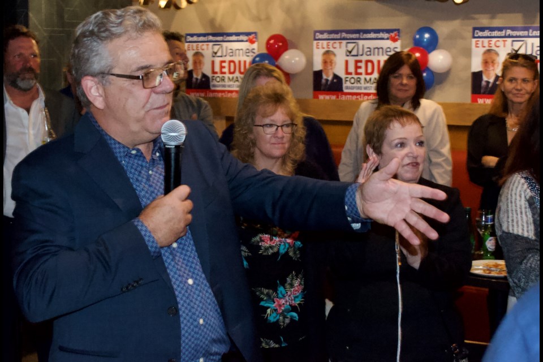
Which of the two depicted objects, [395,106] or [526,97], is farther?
[526,97]

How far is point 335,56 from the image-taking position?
26.0 ft

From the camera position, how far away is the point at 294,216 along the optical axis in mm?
1953

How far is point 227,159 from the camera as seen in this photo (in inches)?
84.1

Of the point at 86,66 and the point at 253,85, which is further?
the point at 253,85

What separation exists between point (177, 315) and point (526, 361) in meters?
1.07

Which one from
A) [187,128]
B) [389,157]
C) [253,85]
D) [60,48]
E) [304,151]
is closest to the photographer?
[187,128]

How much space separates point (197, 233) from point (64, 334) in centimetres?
46

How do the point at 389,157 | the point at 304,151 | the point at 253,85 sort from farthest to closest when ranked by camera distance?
1. the point at 253,85
2. the point at 304,151
3. the point at 389,157

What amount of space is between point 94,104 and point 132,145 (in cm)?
18

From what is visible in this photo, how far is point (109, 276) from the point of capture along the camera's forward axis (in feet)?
5.32

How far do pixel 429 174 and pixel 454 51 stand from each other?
10.1 feet

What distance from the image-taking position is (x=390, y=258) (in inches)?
105

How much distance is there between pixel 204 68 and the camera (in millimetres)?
8758

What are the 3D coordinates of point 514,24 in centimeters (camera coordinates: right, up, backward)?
(270, 175, -698)

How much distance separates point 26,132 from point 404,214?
2865 millimetres

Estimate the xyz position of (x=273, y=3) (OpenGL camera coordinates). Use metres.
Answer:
(0.03, 2.41, -8.52)

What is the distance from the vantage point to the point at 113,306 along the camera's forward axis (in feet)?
5.58

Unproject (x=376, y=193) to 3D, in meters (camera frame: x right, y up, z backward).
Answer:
(0.29, -0.03, -1.72)

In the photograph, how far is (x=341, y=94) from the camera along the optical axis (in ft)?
25.7

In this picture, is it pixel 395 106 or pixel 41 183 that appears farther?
pixel 395 106

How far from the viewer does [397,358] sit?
2.56m

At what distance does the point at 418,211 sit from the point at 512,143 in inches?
31.8
